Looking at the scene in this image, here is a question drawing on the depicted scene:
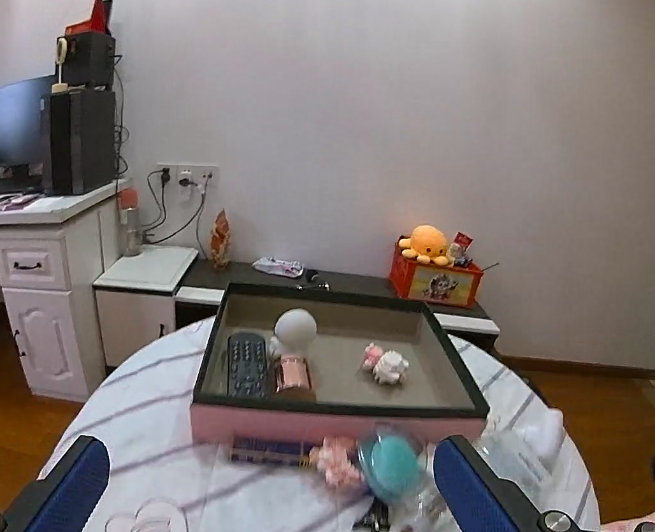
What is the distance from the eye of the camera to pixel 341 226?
160.0 cm

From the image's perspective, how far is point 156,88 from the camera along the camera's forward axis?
132.6 centimetres

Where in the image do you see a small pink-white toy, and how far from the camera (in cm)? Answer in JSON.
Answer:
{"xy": [384, 366], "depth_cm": 44.3}

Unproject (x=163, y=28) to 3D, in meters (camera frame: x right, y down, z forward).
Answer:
(-0.585, -0.964, 1.241)

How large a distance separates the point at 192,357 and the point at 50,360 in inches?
41.83

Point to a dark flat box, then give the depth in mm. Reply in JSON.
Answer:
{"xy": [268, 449], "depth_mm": 313}

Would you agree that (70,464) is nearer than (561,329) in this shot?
Yes

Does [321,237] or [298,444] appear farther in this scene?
[321,237]

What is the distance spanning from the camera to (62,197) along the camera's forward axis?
1.07m

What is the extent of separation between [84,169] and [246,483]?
122.7 cm

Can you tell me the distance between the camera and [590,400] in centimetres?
174.4

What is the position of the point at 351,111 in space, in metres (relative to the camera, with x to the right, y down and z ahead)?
(0.106, -0.598, 1.441)

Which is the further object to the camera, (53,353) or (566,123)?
(566,123)

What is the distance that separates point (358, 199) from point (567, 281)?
1.19 m

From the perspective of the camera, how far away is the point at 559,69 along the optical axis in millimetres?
1410

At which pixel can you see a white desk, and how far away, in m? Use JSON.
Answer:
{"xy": [35, 212], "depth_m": 0.914}

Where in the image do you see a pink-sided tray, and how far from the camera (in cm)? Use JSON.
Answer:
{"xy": [329, 425], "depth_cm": 32.4}

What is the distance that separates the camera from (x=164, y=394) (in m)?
0.37

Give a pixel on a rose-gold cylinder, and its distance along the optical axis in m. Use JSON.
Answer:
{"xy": [294, 379], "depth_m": 0.367}

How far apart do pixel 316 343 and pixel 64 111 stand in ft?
3.77

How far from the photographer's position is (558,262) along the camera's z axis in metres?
1.74

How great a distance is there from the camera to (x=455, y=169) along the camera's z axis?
1.55m

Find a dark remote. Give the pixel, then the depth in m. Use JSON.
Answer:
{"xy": [247, 363], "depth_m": 0.415}
